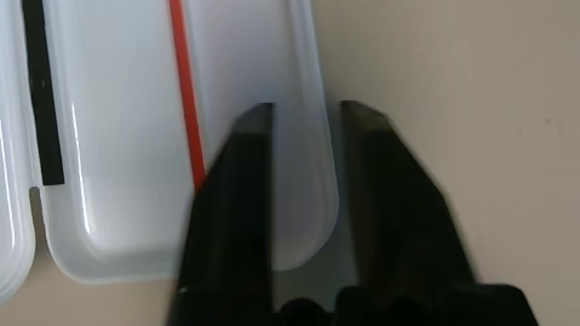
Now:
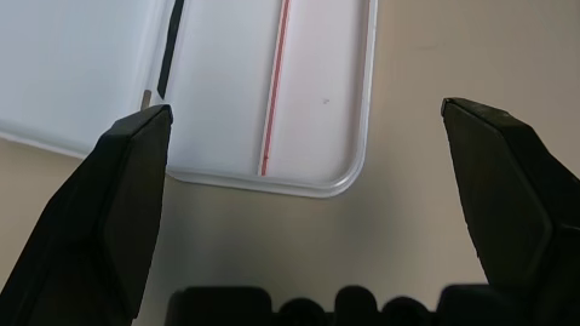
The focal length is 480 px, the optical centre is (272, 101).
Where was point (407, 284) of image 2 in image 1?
out of view
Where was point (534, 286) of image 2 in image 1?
on the gripper
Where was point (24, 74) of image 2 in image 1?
out of view
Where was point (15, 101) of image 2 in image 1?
out of view
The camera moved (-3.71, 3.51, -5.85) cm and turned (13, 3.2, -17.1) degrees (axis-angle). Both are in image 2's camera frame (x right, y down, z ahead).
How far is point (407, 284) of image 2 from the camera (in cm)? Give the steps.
Match in image 1: out of view, so can't triangulate
Depth ≈ 17.2 cm
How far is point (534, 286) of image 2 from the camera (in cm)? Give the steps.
Match in image 1: it moves with the camera, so can't triangulate
Depth ≈ 7.7 cm
